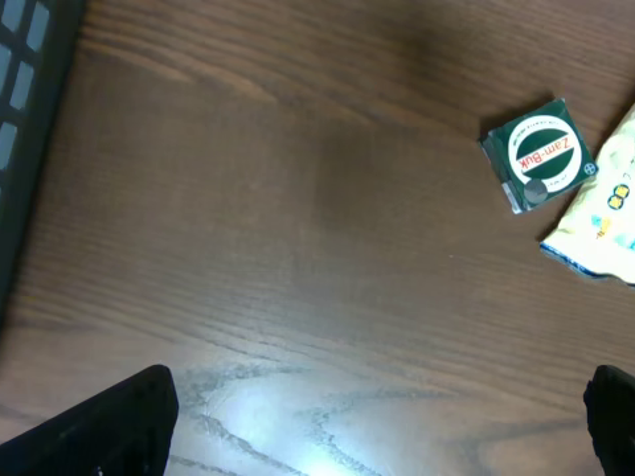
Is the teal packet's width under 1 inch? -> No
